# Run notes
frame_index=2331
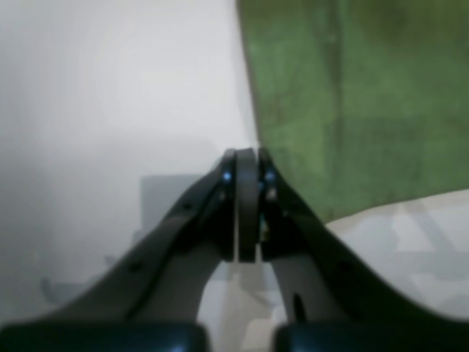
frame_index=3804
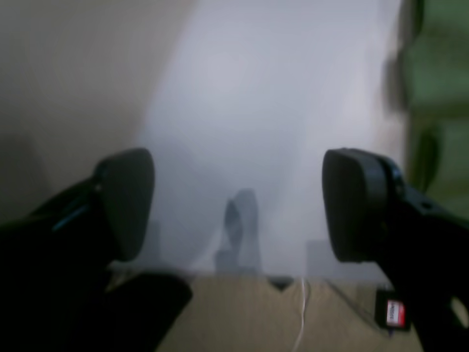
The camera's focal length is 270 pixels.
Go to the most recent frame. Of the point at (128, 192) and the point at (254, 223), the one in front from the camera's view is the point at (128, 192).
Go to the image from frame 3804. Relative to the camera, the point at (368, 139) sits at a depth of 195 millimeters.
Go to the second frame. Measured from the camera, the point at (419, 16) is 187 millimeters away.
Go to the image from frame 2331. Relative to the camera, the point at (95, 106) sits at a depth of 131 millimeters.
